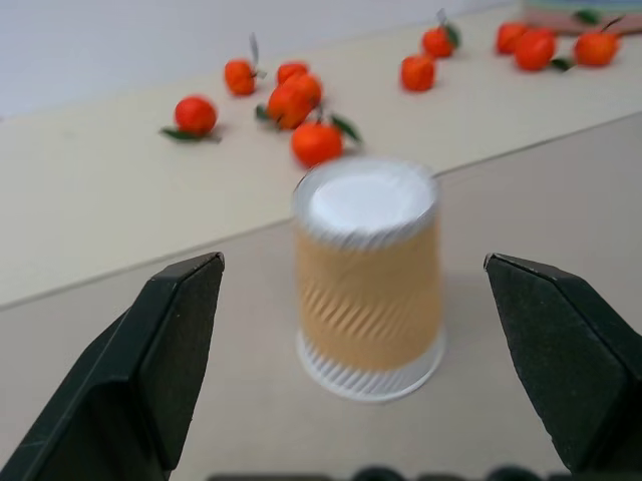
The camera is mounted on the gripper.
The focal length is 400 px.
point (x=18, y=274)/point (x=269, y=421) farther from lens: point (x=18, y=274)
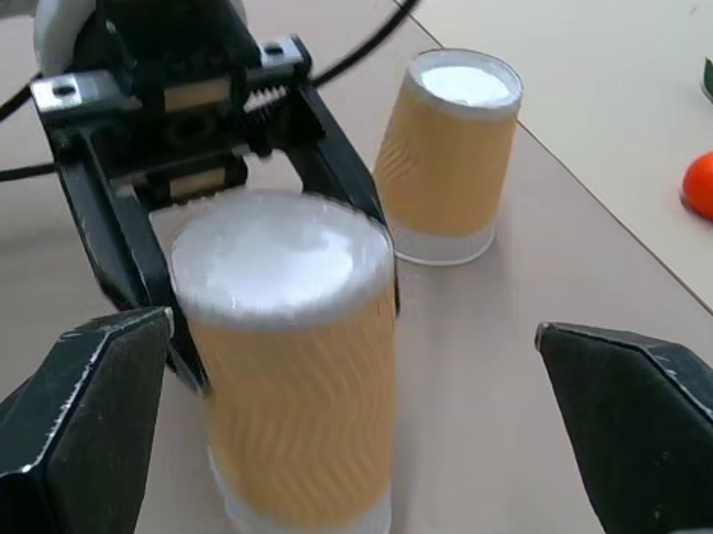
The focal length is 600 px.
point (x=603, y=261)/point (x=75, y=31) farther from lens: point (x=603, y=261)
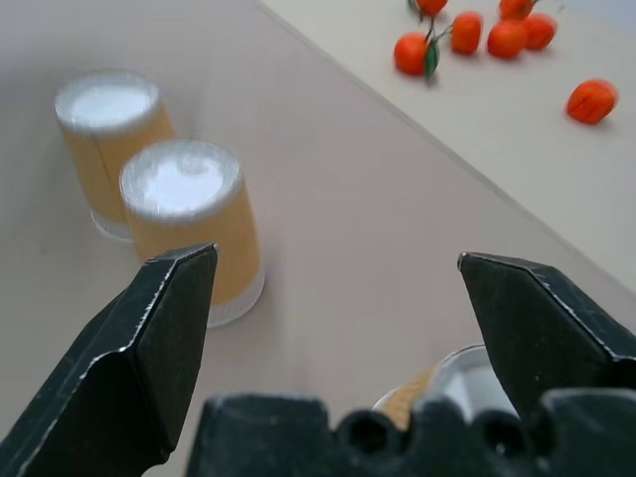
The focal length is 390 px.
point (x=248, y=94)/point (x=140, y=436) farther from lens: point (x=248, y=94)
